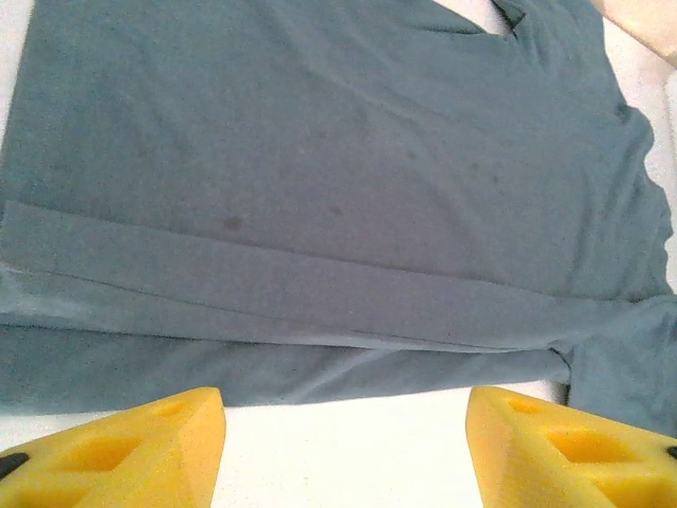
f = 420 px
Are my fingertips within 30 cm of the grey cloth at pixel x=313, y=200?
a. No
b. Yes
b
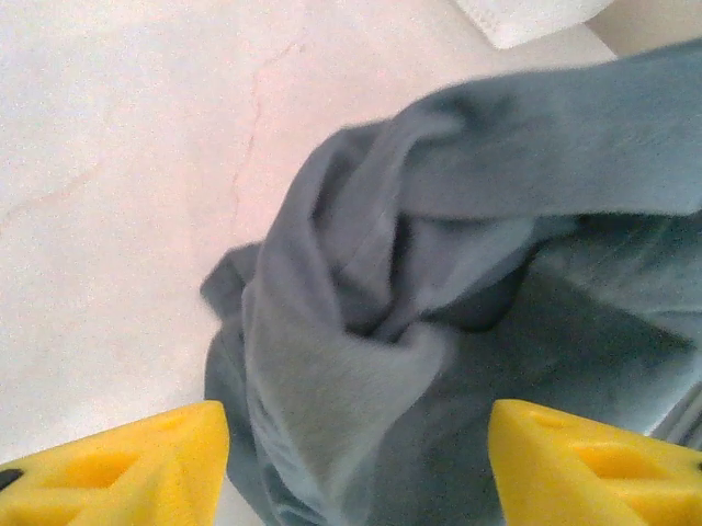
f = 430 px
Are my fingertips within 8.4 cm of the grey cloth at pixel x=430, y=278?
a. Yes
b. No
a
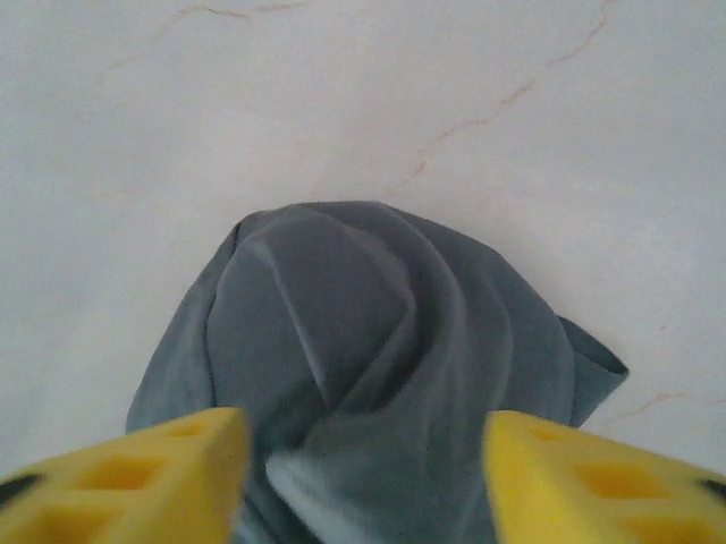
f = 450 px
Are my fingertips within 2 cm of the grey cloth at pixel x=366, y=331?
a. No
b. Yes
a
